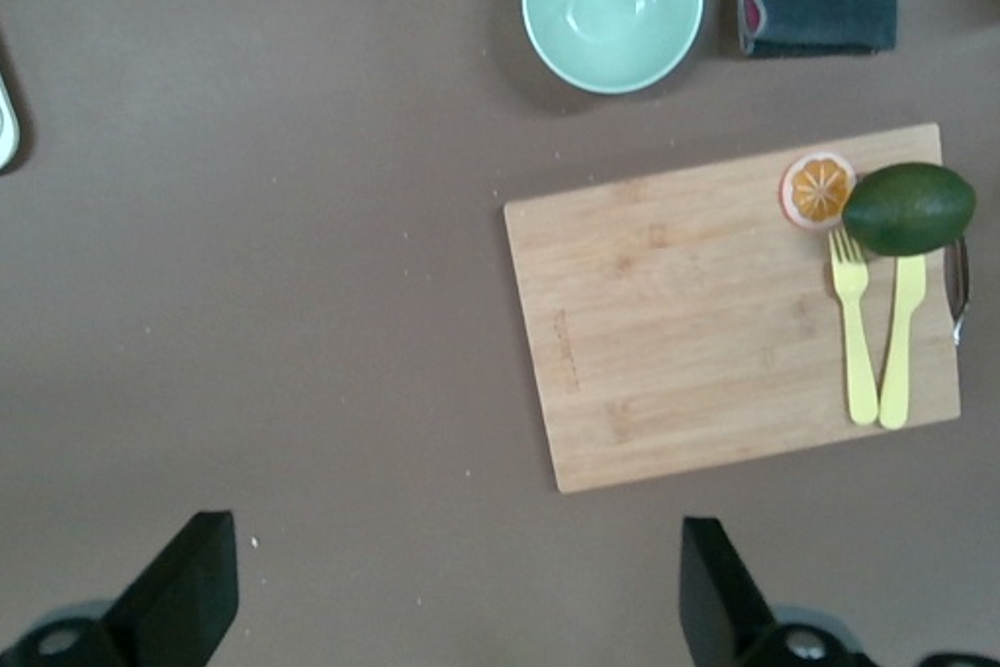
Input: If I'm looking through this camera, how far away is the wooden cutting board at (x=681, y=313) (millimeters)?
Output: 585 mm
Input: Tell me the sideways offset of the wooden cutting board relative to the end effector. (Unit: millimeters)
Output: Right: 143 mm
